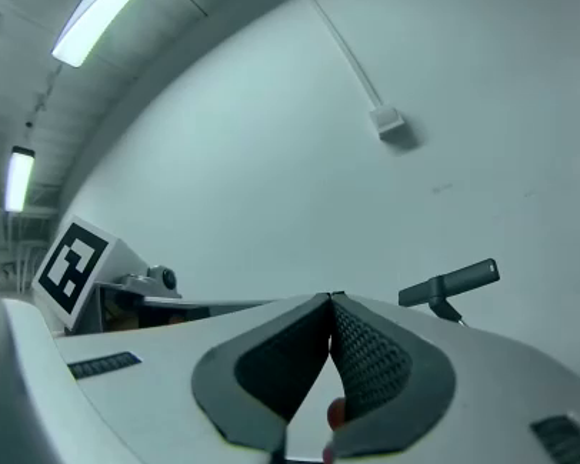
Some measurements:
Camera distance of pixel (276, 34), in meters?
=> 0.72 m
Camera distance of pixel (479, 46), in meters?
=> 0.38 m
Camera distance of pixel (486, 126), in meters?
=> 0.43 m
Camera distance of pixel (502, 99), in meters?
=> 0.39 m
